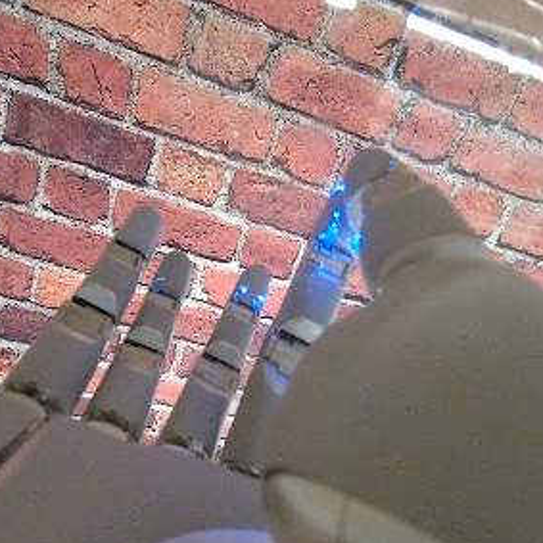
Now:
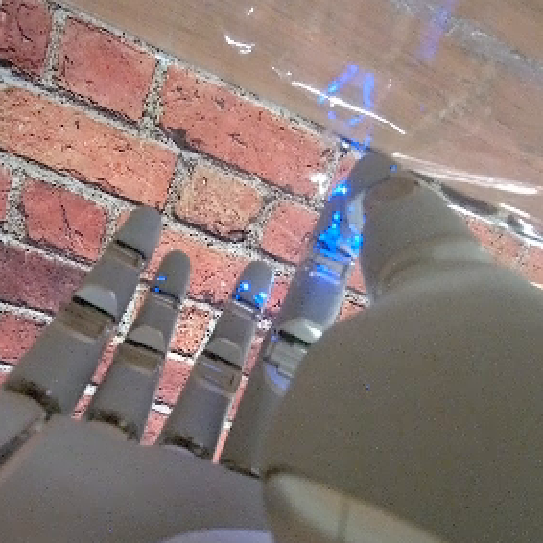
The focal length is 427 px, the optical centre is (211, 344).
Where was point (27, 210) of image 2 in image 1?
[65, 70]
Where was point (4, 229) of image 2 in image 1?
[48, 89]
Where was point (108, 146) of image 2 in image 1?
[128, 2]
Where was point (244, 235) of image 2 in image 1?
[253, 83]
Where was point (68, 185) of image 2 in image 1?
[96, 43]
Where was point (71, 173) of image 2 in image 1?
[98, 32]
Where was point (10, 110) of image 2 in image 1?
out of view
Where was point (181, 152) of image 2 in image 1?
[193, 3]
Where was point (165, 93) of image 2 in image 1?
out of view
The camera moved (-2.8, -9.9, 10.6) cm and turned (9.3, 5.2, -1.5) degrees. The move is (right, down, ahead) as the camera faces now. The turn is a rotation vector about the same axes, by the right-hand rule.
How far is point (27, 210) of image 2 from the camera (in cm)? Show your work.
In image 1: (65, 70)
Lens distortion: small, but non-square pixels can throw off triangulation
Depth ≈ 43.1 cm
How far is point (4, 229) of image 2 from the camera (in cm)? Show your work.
In image 1: (48, 89)
Lens distortion: small, but non-square pixels can throw off triangulation
Depth ≈ 43.6 cm
